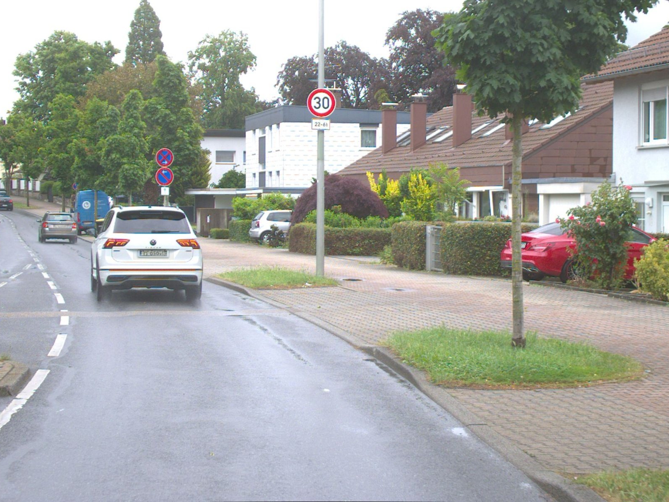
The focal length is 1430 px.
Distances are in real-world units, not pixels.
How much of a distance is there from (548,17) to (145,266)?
10.8 meters

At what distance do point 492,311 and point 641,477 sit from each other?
1316 centimetres

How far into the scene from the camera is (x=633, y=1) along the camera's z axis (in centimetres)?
1518

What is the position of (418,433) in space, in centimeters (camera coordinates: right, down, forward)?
(62, 133, 1058)

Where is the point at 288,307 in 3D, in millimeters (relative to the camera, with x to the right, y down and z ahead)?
(-743, 904, 23138)

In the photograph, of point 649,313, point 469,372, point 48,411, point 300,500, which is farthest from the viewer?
point 649,313

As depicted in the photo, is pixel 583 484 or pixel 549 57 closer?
pixel 583 484

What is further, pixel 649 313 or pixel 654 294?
pixel 654 294

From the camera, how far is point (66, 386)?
12.7 metres

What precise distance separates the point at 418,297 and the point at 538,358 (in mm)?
10557

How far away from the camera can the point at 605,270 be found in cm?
2757

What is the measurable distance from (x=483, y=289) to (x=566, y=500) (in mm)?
18651

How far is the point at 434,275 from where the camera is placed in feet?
104

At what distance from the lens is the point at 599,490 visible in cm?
784

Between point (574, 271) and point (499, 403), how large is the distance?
1790 cm

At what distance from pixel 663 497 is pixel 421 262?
90.6ft

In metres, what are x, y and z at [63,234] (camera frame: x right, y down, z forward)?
(-12.47, -0.75, 65.73)

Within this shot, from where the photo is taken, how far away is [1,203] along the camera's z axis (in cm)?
3480

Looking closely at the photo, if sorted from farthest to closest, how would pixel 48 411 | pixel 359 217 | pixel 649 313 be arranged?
pixel 359 217, pixel 649 313, pixel 48 411

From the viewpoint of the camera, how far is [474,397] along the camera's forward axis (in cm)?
1234

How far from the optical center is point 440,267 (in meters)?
34.4

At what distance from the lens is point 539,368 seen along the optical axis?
13250 mm

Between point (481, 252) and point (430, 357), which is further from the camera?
point (481, 252)
